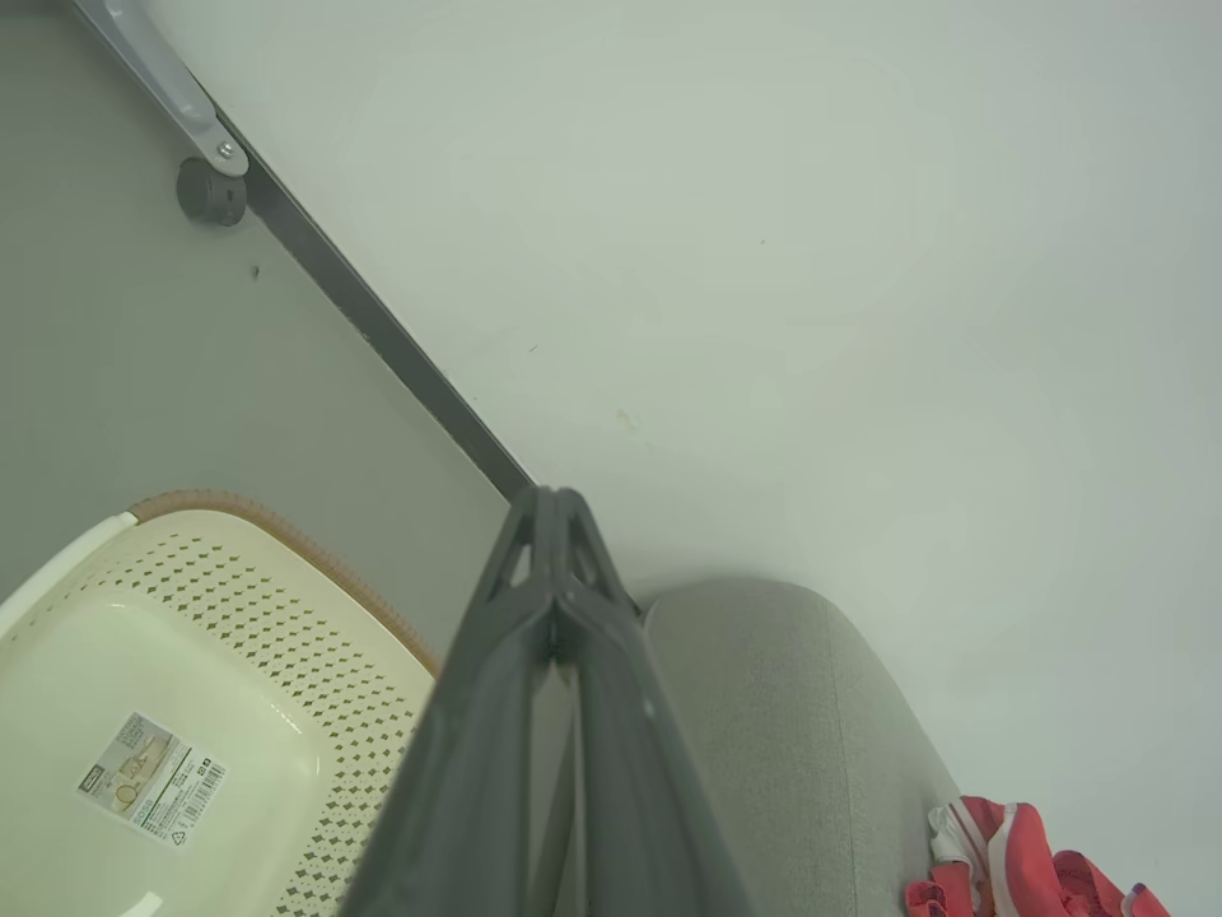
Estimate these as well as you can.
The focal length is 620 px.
[request] Ignore everything else; how wide is the sticker at (153,781), in centimeters?
[reply] The sticker at (153,781): about 7.9 centimetres.
[request] Work out whether the white strip at (79,552) or the grey seat at (821,766) is the more distant one.
[reply] Probably the grey seat.
[request] Measure how far the sticker at (153,781) and the grey seat at (821,766) are from each other. [centimeters]
[reply] ~54.8 centimetres
